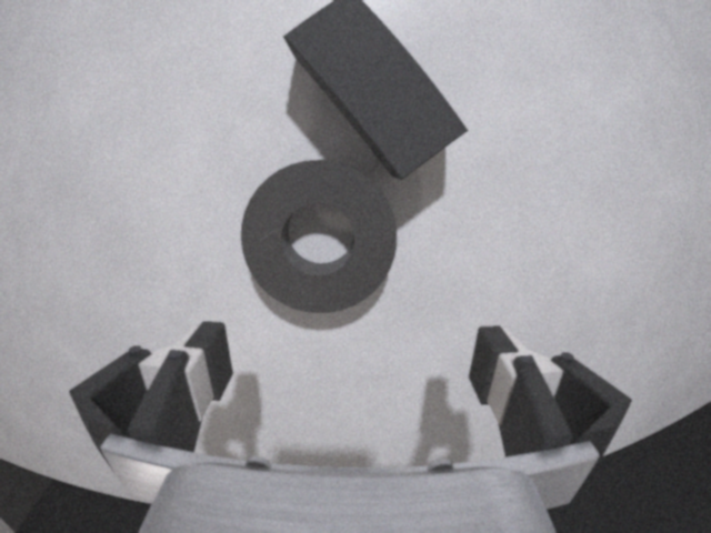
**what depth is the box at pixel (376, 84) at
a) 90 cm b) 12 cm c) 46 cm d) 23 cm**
b

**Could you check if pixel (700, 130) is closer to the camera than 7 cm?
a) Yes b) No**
b

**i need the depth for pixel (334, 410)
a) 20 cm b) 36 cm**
a

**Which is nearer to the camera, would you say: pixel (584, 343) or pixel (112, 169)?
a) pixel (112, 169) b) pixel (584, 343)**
a

